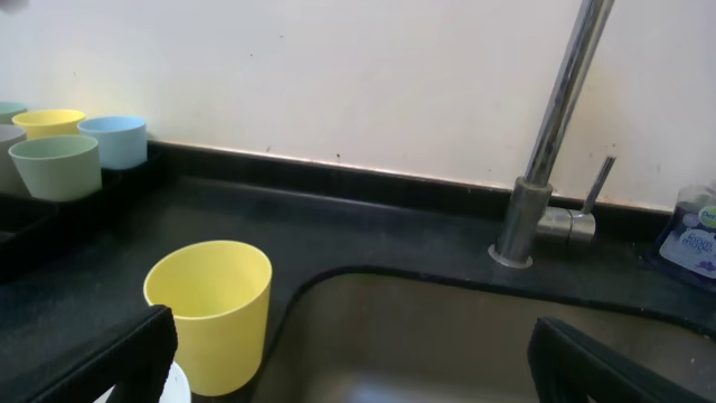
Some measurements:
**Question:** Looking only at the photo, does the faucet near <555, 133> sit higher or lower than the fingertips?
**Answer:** Higher

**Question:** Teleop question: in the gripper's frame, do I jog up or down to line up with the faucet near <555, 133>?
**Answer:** Down

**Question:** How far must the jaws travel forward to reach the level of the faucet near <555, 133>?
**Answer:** 0.268 meters

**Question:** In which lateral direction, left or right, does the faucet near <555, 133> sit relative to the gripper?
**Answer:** Right

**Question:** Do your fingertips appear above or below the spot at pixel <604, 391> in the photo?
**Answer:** Above

